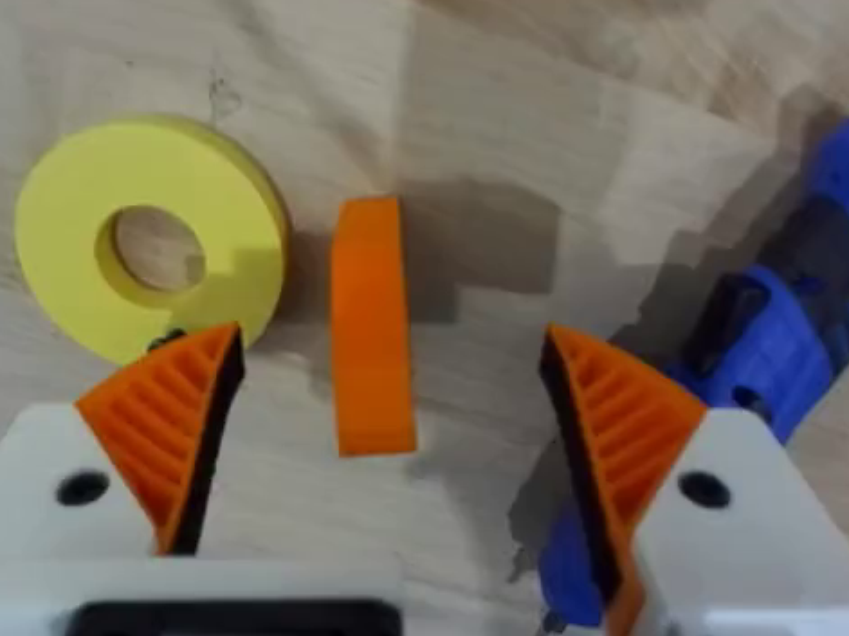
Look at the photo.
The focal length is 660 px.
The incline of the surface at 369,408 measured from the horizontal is 47°.
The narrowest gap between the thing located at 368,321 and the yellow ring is 2.0cm.
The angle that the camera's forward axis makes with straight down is 28°.
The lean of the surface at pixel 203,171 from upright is 89°.
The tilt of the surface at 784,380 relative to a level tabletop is 6°.
